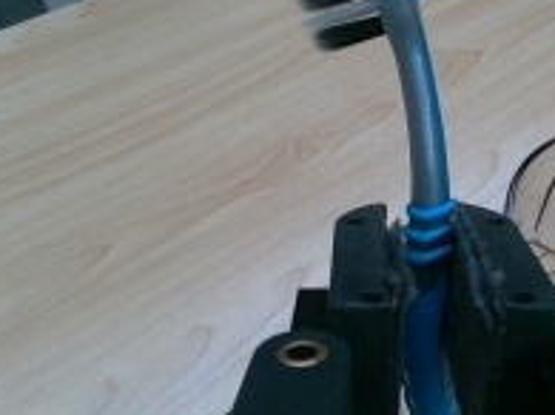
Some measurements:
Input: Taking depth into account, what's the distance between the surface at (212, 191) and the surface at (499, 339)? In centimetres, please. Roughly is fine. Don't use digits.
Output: Twenty-four centimetres.
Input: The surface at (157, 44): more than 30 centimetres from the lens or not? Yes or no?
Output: Yes.
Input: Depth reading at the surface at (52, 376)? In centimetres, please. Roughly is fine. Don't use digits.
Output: Twenty-six centimetres.
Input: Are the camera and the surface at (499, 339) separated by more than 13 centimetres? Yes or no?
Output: No.
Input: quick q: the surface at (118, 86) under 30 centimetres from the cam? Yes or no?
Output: No.
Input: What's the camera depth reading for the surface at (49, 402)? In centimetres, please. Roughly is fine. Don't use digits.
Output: Twenty-six centimetres.
